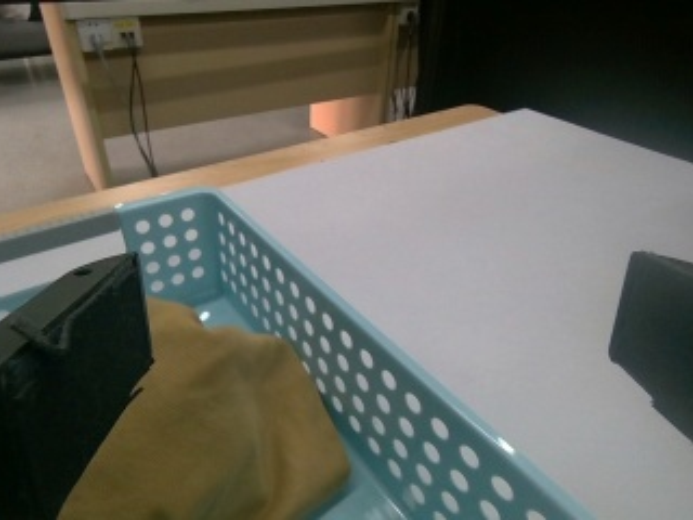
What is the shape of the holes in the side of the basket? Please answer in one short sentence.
The holes are round.
Range to the surface at x=464, y=48, in meters? Leave out the unit.
1.38
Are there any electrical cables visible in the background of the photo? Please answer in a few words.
Yes, cables are visible.
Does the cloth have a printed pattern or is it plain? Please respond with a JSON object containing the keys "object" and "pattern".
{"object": "cloth", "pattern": "plain"}
camera to the surface at x=24, y=46 distance pls
(Unit: meters) Leave out the unit.
2.88
Which sits in front relative to the camera, the tan cloth at x=228, y=434 or the wooden desk at x=228, y=66?
tan cloth
Which is nearer to us in this shot, the basket at x=390, y=401 or the surface at x=22, y=131?
basket at x=390, y=401
